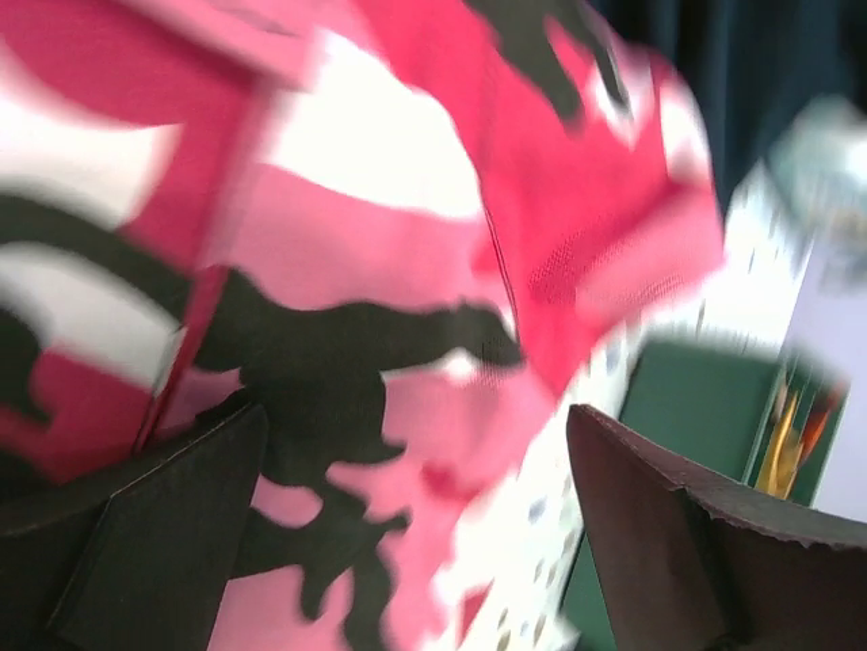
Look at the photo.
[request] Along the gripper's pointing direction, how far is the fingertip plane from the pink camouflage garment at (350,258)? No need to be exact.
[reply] roughly 2 centimeters
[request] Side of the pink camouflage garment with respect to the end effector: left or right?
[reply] left
